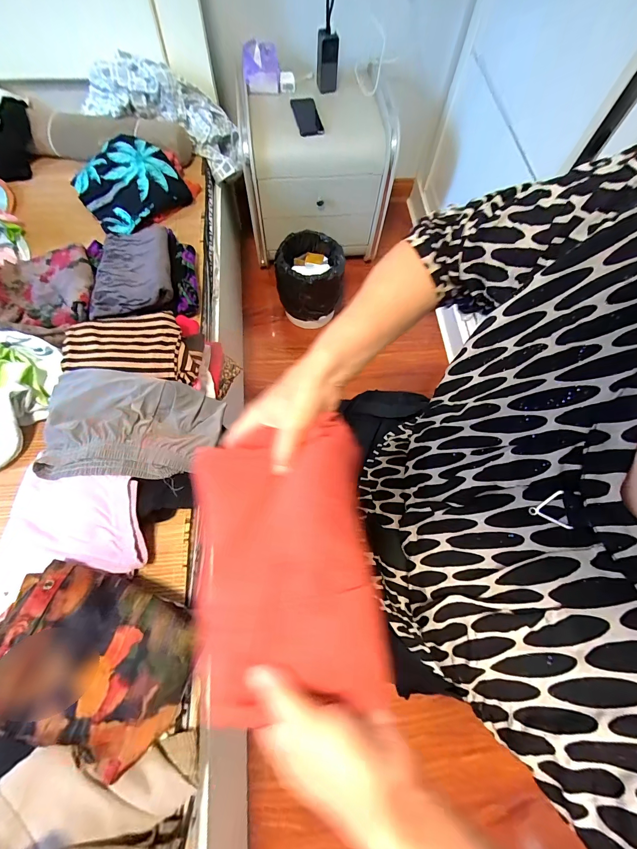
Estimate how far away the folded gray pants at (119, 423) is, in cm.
58.6
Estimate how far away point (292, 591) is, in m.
0.262
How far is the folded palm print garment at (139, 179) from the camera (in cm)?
93.3
